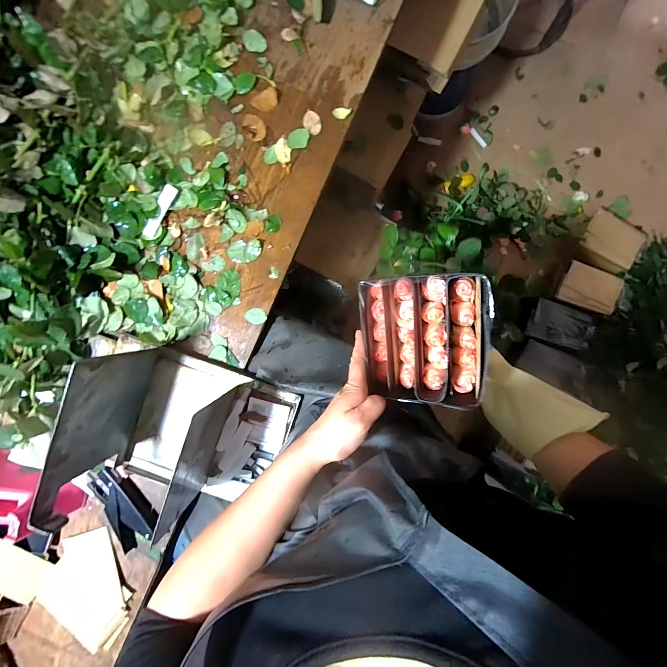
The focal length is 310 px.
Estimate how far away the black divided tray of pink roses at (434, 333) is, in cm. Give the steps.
Edges: (360, 332), (491, 332)
Real span ~ 15.9 cm
Span in the image = 491 - 360 = 131 px
Distance from the camera = focal length * real span / span in the image = 310 * 15.9 / 131 = 37.6 cm
